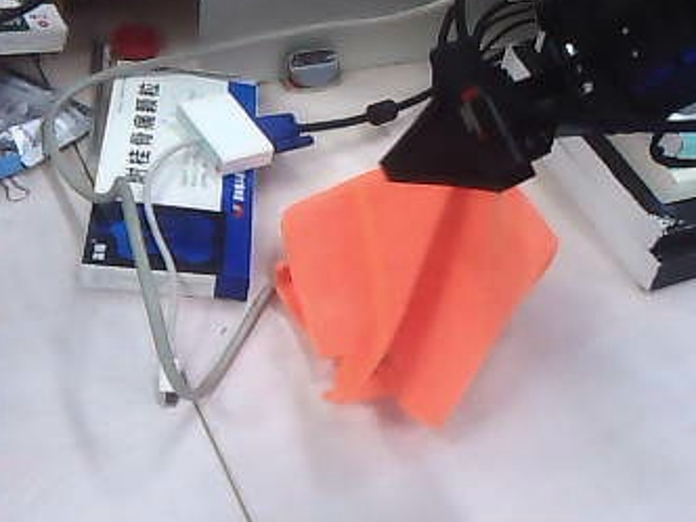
Query: Which lies at a shorter distance from the camera: the point at (40, 17) or the rag at (411, 292)?
Result: rag at (411, 292)
Query: what depth is the point at (585, 112) at
Use m. Leave out the unit.
Result: 0.388
Query: How much distance separates the camera from the point at (34, 204)? Use m. Leave out the unit.
Result: 0.623
